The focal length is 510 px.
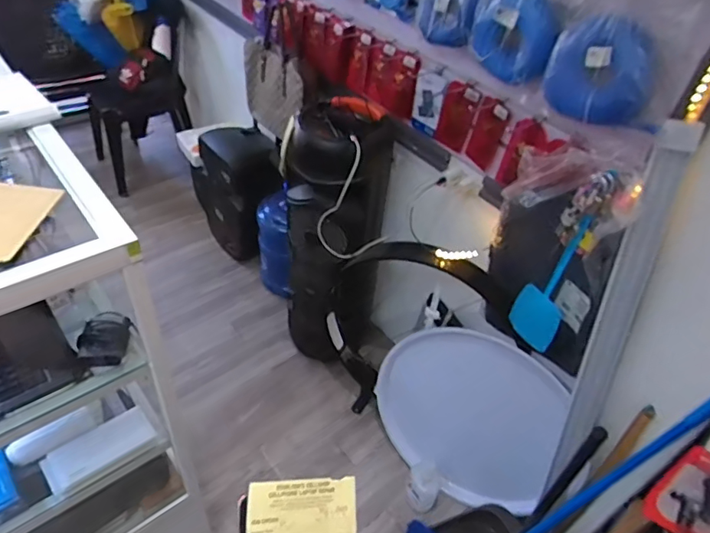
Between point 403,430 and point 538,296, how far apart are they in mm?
646

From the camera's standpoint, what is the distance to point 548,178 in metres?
1.036

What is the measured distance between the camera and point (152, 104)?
85.45 inches

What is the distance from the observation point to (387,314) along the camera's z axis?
181.2 cm

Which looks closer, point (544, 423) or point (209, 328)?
point (544, 423)

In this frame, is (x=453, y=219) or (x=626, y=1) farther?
(x=453, y=219)

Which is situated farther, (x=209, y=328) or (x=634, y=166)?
(x=209, y=328)

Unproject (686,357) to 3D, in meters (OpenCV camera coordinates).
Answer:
(0.697, 0.191, 1.076)

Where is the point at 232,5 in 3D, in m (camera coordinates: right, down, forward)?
(-0.410, -0.872, 1.711)

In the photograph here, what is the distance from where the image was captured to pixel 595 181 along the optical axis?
3.120 feet

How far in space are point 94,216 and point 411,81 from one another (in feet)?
2.719

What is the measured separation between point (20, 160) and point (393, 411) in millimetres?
1212

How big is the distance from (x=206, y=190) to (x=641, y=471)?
1.748 meters

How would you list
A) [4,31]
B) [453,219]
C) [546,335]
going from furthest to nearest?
[4,31] → [453,219] → [546,335]

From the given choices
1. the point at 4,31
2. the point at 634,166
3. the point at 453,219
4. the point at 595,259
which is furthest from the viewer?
the point at 4,31

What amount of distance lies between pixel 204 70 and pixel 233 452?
157.3cm

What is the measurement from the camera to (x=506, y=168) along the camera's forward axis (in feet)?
3.583

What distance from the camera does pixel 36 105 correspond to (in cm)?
86.5

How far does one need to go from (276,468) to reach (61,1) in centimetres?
198.5

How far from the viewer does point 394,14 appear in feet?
3.887

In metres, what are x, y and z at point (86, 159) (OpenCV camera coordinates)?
(-1.268, -0.503, 2.403)

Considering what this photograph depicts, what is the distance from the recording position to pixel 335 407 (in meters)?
1.641

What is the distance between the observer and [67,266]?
65.5cm
